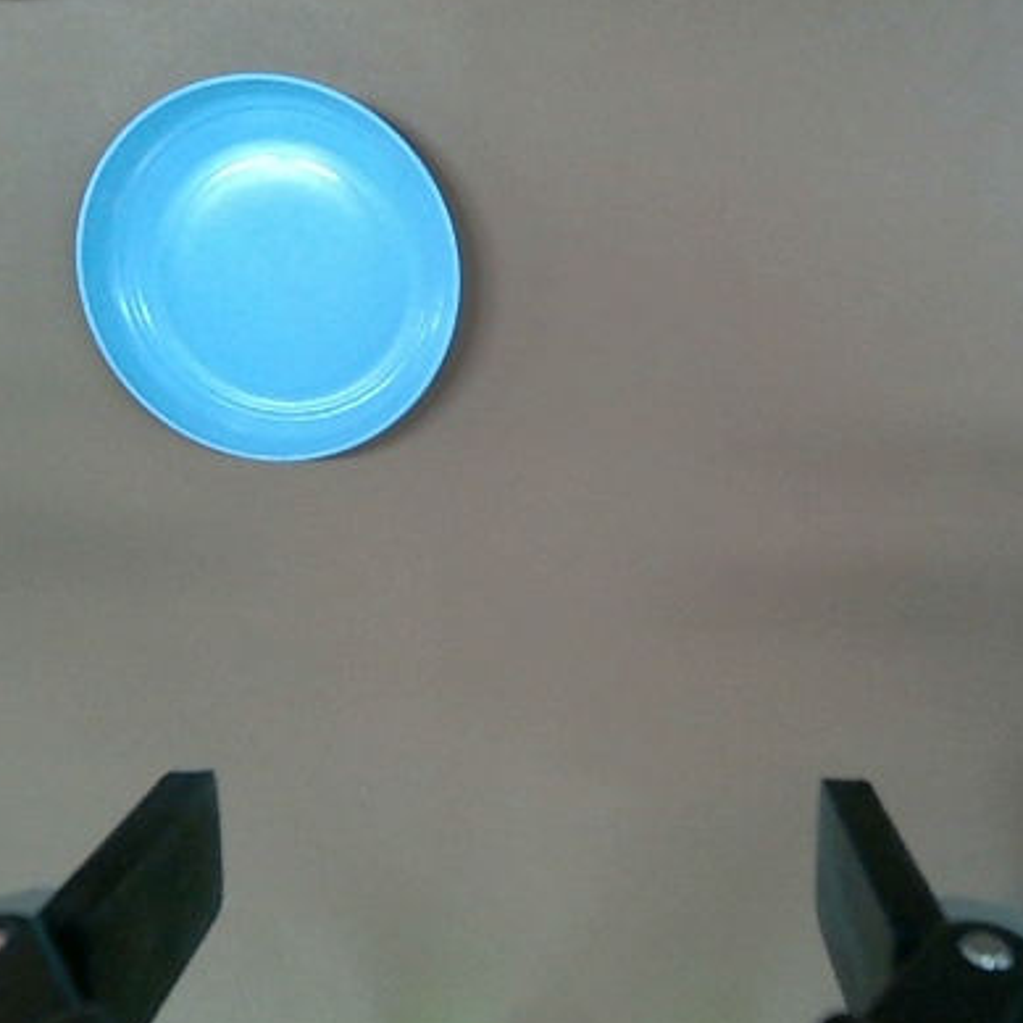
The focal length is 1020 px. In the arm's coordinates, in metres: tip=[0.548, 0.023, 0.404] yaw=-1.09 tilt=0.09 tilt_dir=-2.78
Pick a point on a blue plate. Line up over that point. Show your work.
Blue plate: pixel (264, 243)
Spot straight below the gripper: (576, 390)
Gap right in the picture: about -0.164 m
Gap up in the picture: about 0.082 m
Picture right, in the arm's axes = (cos(yaw), sin(yaw)) = (cos(-1.09), sin(-1.09)) = (0.462, -0.887)
Picture up, in the arm's axes = (-sin(yaw), cos(yaw)) = (0.887, 0.462)
Move = gap right * picture right + gap up * picture up = -0.164 * (0.462, -0.887) + 0.082 * (0.887, 0.462) = (-0.003, 0.183) m
New position = tip + move = (0.548, 0.023) + (-0.003, 0.183) = (0.545, 0.206) m
Length of the move = sqrt((-0.003)^2 + 0.183^2) = 0.183 m
Lined up before moving (within 0.02 m)? 0.183 >= 0.02, so no
